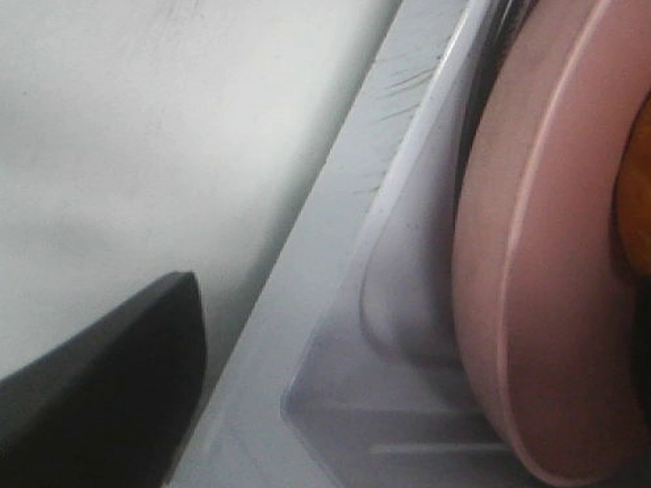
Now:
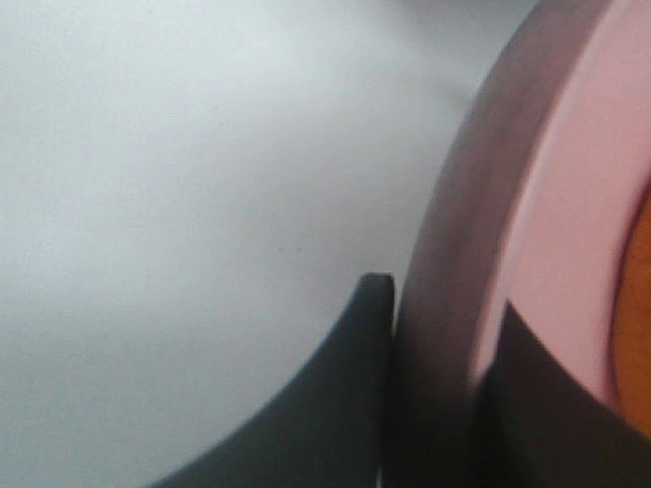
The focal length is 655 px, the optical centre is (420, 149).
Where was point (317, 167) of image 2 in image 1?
out of view
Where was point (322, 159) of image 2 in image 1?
out of view
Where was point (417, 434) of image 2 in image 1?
moved
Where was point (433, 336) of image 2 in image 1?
moved
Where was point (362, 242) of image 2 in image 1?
out of view
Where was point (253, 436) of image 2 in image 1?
on the gripper
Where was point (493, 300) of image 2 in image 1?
moved
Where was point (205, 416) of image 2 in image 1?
out of view
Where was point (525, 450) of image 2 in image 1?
on the gripper
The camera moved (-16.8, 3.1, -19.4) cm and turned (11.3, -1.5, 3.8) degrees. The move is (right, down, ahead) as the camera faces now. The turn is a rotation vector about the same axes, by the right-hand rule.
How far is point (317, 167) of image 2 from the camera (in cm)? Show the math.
Match in image 1: out of view, so can't triangulate
Depth ≈ 25.5 cm
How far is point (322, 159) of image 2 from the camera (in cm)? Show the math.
Match in image 1: out of view, so can't triangulate
Depth ≈ 25.6 cm
